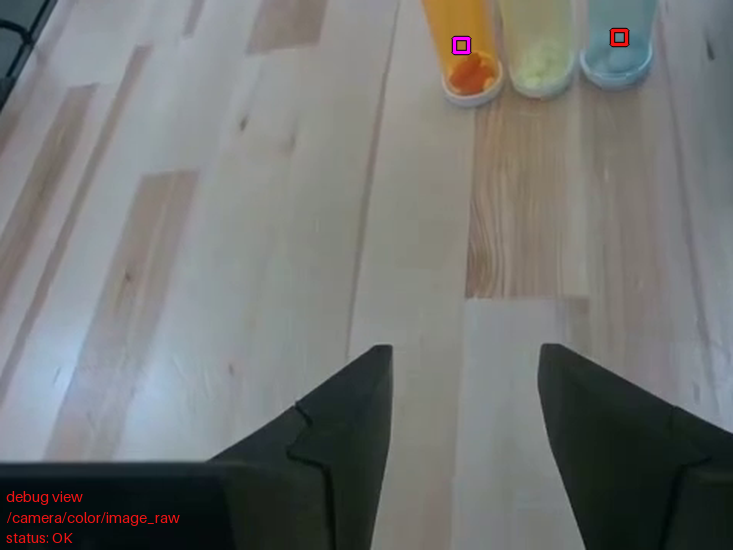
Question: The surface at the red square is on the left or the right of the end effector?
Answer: Hmm, right.

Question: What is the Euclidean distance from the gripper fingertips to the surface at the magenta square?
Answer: The fingertips are 0.140 metres from the surface at the magenta square.

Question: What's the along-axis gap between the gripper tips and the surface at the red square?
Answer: Still 0.113 metres.

